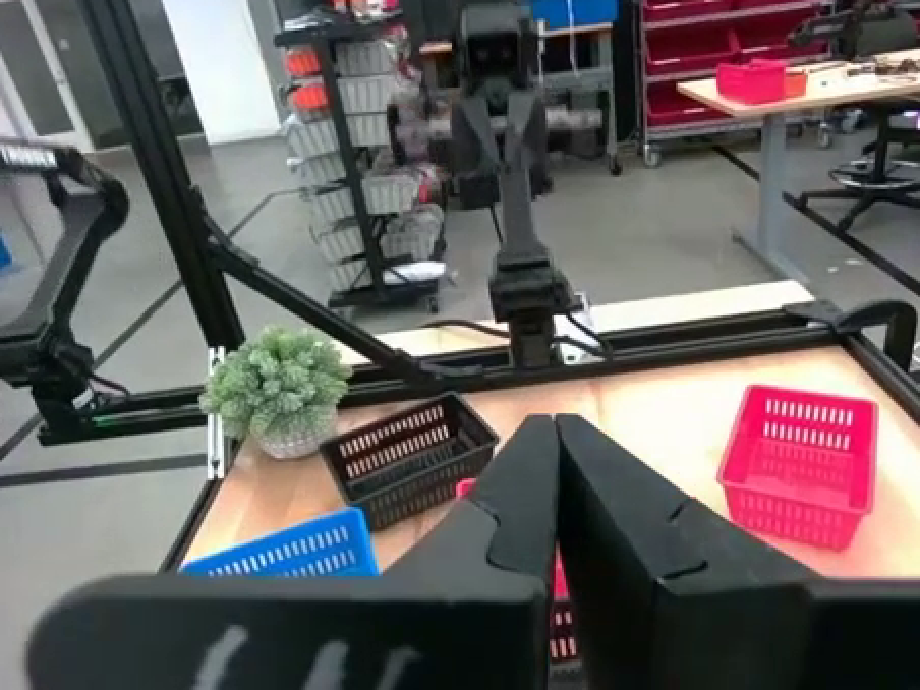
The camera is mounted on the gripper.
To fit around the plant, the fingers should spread 0.132 m.
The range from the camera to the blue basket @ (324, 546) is 0.561 m.
